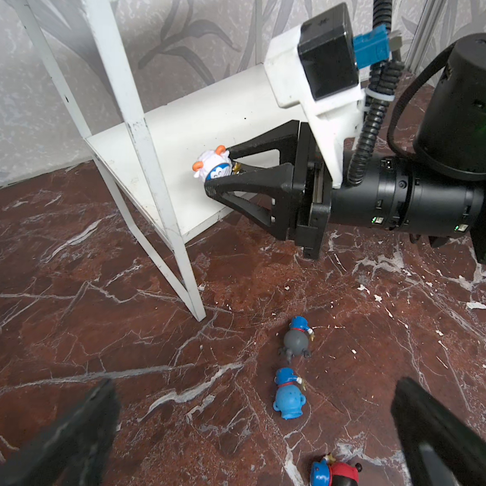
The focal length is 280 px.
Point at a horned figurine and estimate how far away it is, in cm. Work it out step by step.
Pixel: (212, 167)
Edge pixels: (192, 168), (230, 159)
Size in pixels = √((230 − 192)² + (168 − 159)²) = 39 px
Real size ≈ 3.2 cm
Distance from the camera = focal length × real size ÷ size in pixels = 280 × 3.2 ÷ 39 = 23.0 cm
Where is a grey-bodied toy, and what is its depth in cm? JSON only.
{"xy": [295, 340], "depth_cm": 33.8}
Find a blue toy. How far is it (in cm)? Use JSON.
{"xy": [288, 394], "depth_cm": 30.4}
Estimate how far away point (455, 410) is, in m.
0.317
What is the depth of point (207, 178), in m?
0.236
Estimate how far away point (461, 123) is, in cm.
15.5
